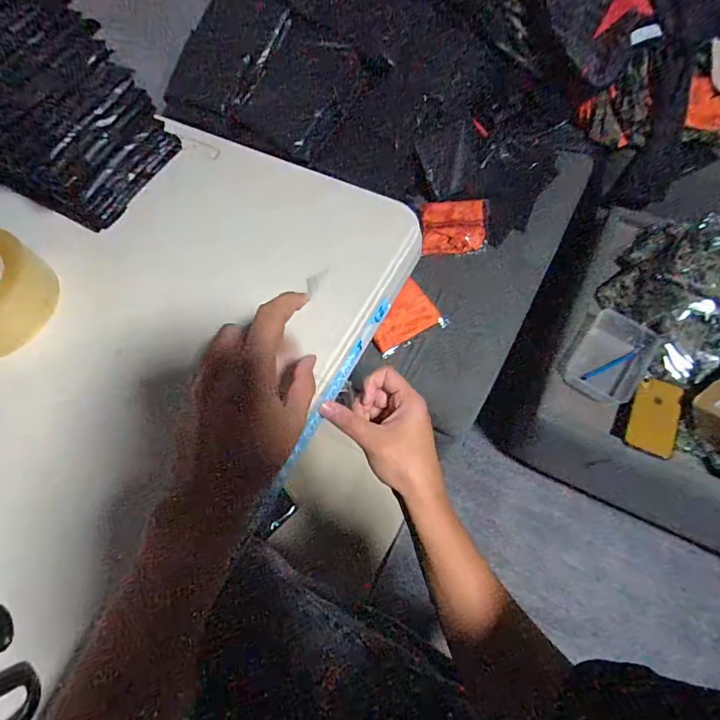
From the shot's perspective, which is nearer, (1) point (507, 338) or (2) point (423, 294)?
(2) point (423, 294)

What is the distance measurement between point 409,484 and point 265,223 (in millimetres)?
324

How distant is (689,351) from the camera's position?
825 millimetres

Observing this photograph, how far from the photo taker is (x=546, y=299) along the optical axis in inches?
35.97

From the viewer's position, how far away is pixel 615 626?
91.1cm

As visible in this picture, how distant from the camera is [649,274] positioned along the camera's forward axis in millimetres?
889

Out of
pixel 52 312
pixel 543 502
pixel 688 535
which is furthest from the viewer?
pixel 543 502

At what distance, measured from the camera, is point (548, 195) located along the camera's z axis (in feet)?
2.996

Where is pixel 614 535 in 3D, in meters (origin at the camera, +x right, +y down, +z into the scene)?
(0.549, 0.379, 0.972)

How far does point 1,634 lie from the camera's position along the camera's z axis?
0.326 m

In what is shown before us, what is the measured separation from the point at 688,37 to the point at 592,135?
222 millimetres

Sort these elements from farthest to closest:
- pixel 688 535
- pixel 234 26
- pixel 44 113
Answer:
pixel 688 535 → pixel 234 26 → pixel 44 113

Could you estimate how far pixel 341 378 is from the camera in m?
0.427

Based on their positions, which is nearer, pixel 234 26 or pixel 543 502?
pixel 234 26

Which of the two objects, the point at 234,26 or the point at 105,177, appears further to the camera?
the point at 234,26

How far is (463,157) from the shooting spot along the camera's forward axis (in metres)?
0.899

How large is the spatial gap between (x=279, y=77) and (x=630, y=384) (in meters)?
0.850

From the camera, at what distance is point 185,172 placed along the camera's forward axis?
20.35 inches

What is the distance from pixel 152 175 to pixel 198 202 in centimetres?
6.2

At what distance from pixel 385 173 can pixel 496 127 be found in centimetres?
25.1

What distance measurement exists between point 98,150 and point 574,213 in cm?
87.4

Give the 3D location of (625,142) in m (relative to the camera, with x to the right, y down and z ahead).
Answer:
(0.552, -0.452, 0.935)

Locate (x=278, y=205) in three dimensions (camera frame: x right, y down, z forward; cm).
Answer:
(-9.3, -17.6, 51.4)
